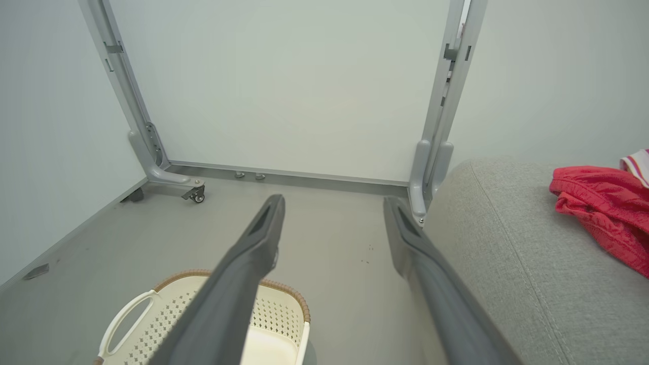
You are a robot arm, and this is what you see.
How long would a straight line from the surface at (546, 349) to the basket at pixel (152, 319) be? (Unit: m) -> About 0.553 metres
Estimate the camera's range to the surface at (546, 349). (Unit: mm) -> About 208 millimetres
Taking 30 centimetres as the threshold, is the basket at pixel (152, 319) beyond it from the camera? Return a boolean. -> True
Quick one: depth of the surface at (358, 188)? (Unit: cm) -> About 94.5 centimetres
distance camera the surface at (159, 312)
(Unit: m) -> About 0.441 metres
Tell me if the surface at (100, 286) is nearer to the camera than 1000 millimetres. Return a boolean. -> True
